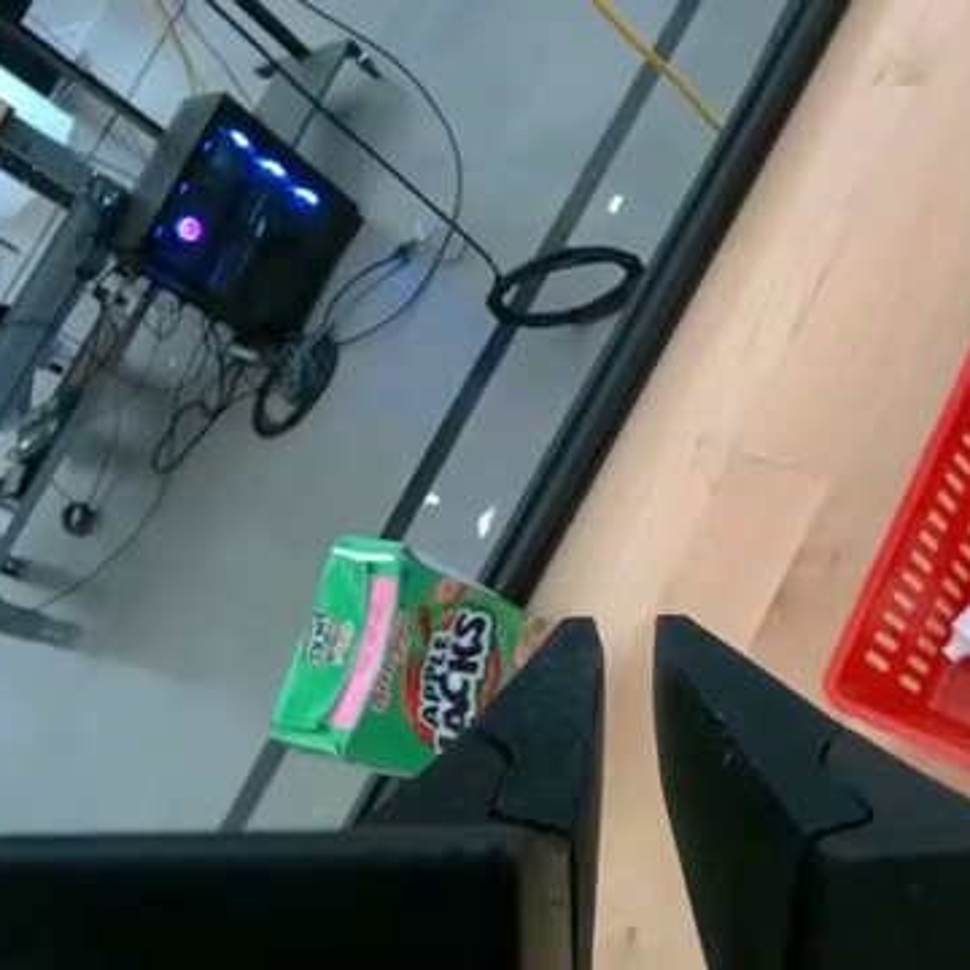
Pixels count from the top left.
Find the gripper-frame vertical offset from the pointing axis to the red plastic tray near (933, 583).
6.8 cm down
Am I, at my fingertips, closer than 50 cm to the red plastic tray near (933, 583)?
Yes
